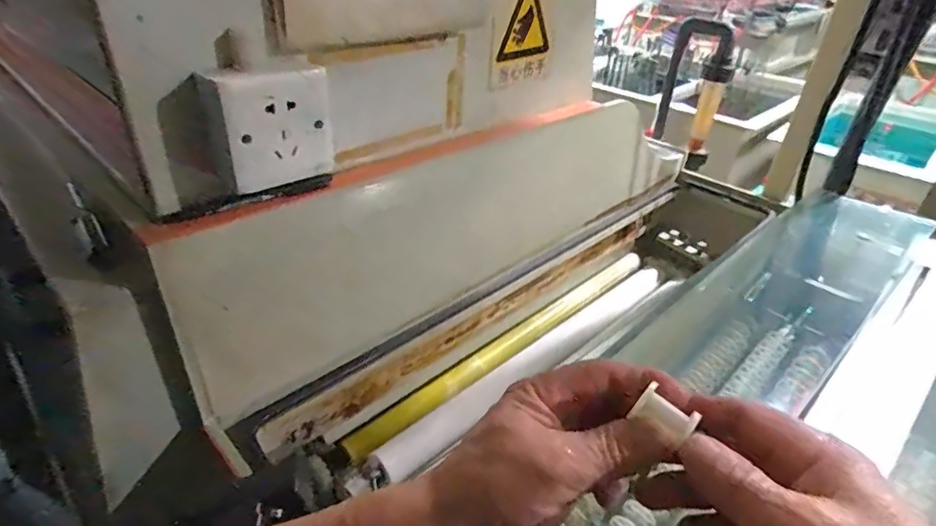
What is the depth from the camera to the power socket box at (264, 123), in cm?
41.4
